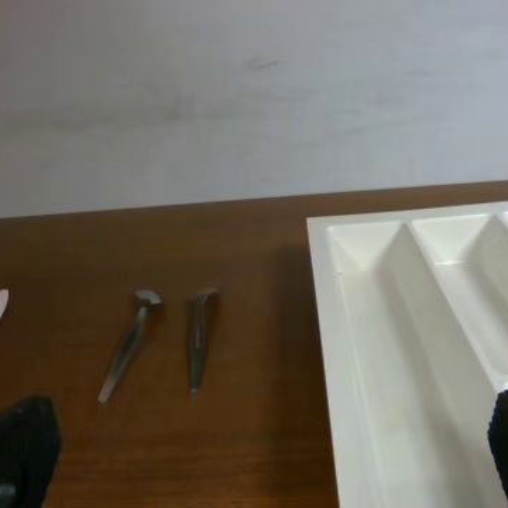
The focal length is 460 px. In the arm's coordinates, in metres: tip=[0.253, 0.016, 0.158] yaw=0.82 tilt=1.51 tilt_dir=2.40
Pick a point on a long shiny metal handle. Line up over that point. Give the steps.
Long shiny metal handle: at (130, 343)
Where the gripper would land: below the image
Gap right in the image: about -0.139 m
Gap up in the image: about 0.228 m
Image right, in the arm's axes = (cos(yaw), sin(yaw)) = (cos(0.82), sin(0.82)) = (0.682, 0.731)
Image up, in the arm's axes = (-sin(yaw), cos(yaw)) = (-0.731, 0.682)
Move = gap right * image right + gap up * image up = -0.139 * (0.682, 0.731) + 0.228 * (-0.731, 0.682) = (-0.261, 0.054) m
New position = tip + move = (0.253, 0.016) + (-0.261, 0.054) = (-0.008, 0.070) m
Distance to move = sqrt((-0.261)^2 + 0.054^2) = 0.267 m
Lined up to begin with (within 0.02 m)? 0.267 >= 0.02, so no
